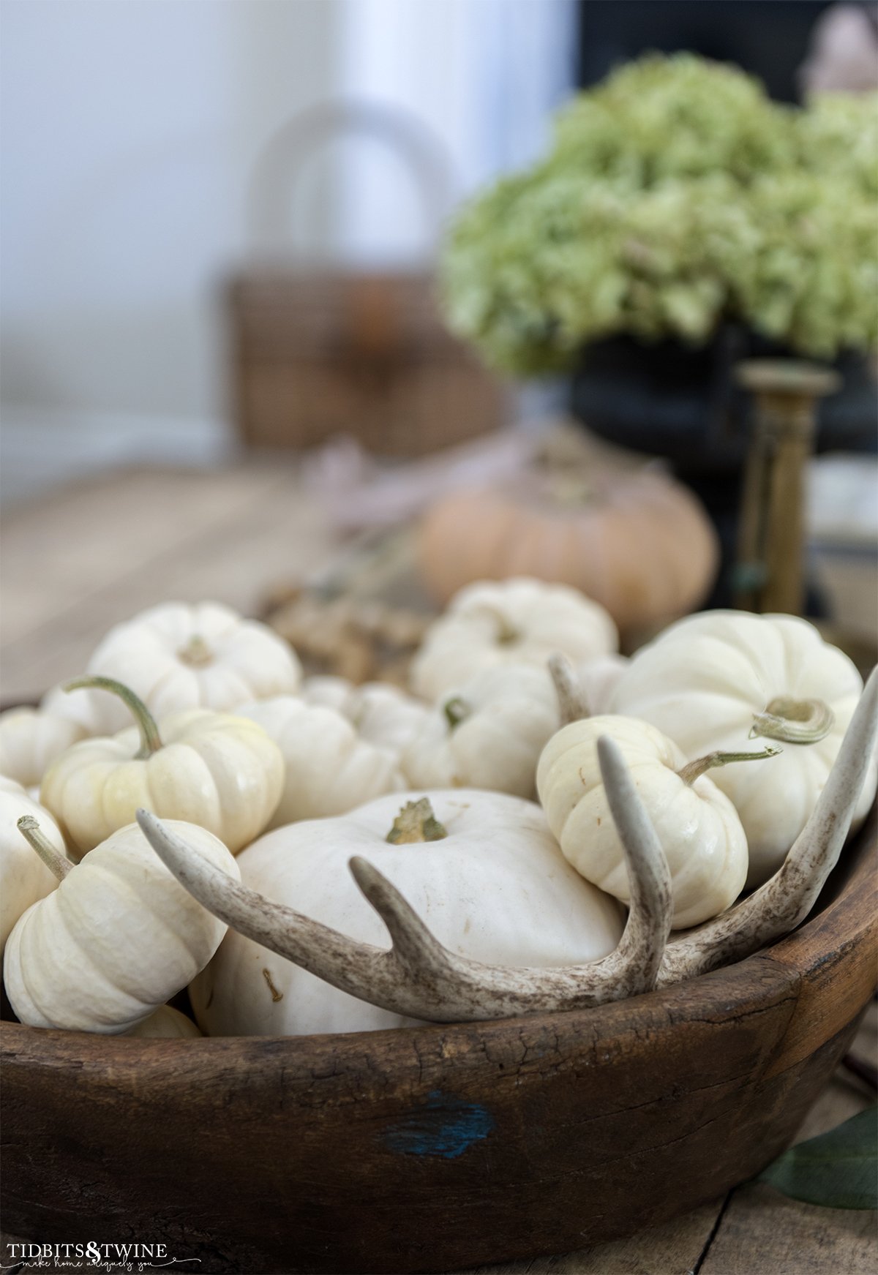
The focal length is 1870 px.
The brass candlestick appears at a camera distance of 109.1 cm.
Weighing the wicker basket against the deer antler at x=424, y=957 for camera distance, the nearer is the deer antler.
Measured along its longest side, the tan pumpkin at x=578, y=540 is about 20.7 cm.
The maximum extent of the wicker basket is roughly 43.4 cm.
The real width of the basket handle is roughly 24.9 cm.
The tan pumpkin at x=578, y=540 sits 129.1 cm from the camera.
